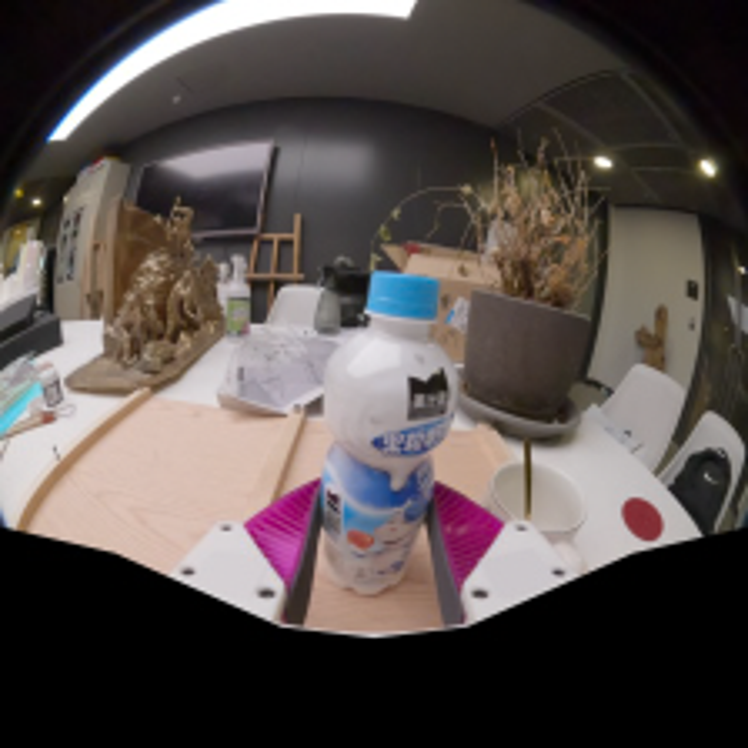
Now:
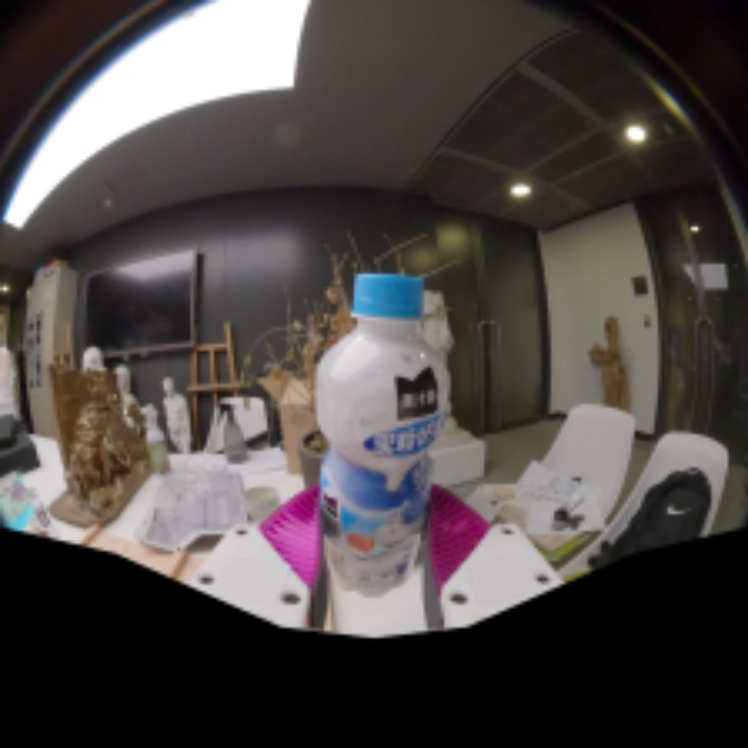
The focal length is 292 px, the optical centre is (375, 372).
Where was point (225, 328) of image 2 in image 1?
[294, 219]
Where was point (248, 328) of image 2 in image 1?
[319, 224]
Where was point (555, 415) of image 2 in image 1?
[591, 382]
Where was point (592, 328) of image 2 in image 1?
[643, 311]
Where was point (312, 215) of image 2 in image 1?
[399, 129]
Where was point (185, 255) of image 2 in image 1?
[259, 147]
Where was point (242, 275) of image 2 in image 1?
[319, 172]
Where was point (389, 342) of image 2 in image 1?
moved
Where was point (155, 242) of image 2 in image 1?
[225, 134]
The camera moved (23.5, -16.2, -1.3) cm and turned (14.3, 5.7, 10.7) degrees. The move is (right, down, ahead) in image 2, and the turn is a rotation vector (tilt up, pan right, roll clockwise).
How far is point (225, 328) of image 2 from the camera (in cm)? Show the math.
In image 1: (294, 219)
Lens distortion: too large to triangulate
Depth: about 224.8 cm
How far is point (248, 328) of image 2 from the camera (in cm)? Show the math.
In image 1: (319, 224)
Lens distortion: too large to triangulate
Depth: about 234.9 cm
